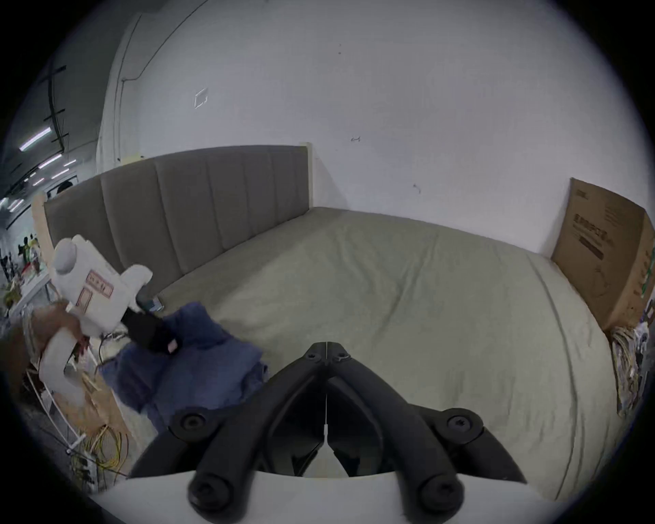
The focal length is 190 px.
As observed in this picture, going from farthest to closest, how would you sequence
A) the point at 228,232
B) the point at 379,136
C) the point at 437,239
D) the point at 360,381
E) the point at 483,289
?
the point at 379,136 → the point at 437,239 → the point at 228,232 → the point at 483,289 → the point at 360,381

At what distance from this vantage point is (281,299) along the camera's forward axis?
40.5 centimetres

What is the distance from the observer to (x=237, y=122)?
3.511 feet

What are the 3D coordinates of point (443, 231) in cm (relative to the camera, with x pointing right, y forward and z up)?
(53.0, 78.1, 14.0)

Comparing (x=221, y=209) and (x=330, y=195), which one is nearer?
(x=221, y=209)

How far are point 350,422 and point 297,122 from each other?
4.091ft

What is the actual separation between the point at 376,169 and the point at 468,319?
0.82m

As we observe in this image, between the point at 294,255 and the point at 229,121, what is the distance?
4.357 feet

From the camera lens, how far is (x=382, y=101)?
0.70m

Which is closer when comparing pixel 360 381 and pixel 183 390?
pixel 360 381

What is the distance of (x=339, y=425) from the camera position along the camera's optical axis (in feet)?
0.22

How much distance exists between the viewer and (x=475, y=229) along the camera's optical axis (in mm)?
791

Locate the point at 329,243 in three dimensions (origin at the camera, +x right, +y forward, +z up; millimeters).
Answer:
(5, 646, 63)

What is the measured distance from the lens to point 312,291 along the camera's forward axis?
1.394ft

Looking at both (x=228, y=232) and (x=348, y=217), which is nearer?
(x=228, y=232)

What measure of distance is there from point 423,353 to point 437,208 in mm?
813

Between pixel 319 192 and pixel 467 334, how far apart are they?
101.8 centimetres

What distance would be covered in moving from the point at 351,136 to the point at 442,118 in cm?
46.7

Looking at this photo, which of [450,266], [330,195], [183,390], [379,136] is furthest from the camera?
[330,195]

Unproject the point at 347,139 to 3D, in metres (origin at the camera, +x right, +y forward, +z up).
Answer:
(0.102, 0.877, 0.641)

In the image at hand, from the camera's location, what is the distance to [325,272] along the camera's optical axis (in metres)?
0.49

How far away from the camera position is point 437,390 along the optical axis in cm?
21.3

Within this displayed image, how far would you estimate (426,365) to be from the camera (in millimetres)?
255
